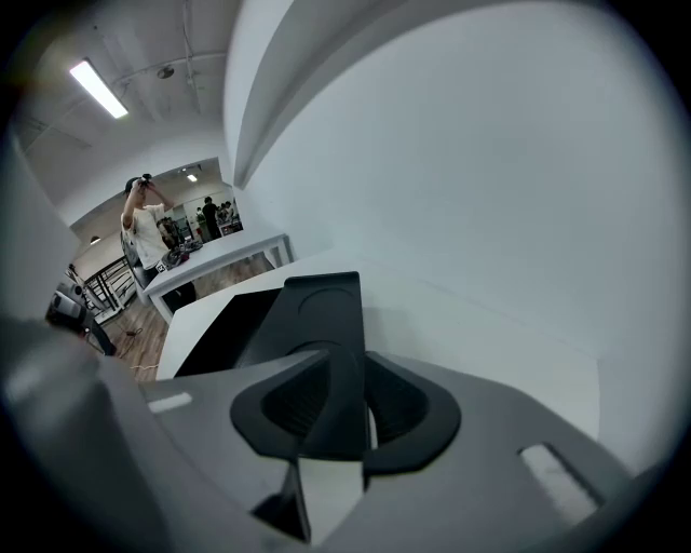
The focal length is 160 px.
Of pixel 366,194 and pixel 288,257, the camera is farther from pixel 288,257.
From where the picture was taken, pixel 410,272 is about 375 mm away.
Comparing pixel 323,190 and pixel 269,194, the smaller distance from the camera belongs to pixel 323,190.
The extra depth of pixel 325,191 over pixel 393,342 is 301 mm.
